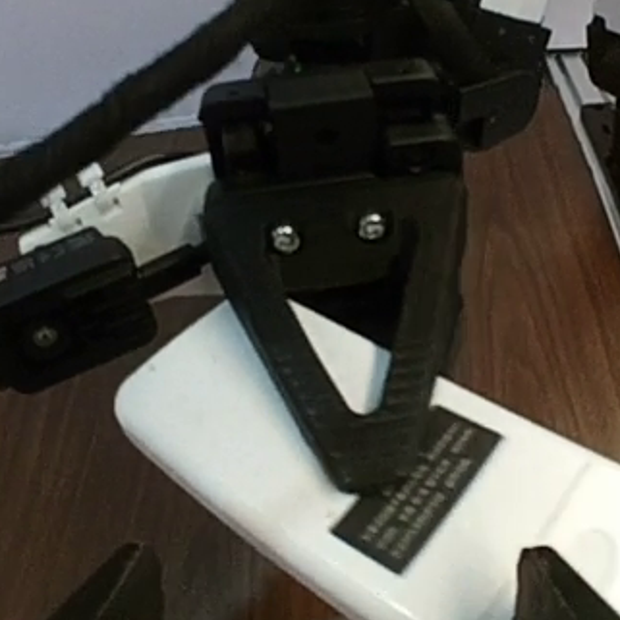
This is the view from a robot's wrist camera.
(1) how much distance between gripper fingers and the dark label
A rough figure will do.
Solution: The Euclidean distance from the gripper fingertips to the dark label is 2 cm.
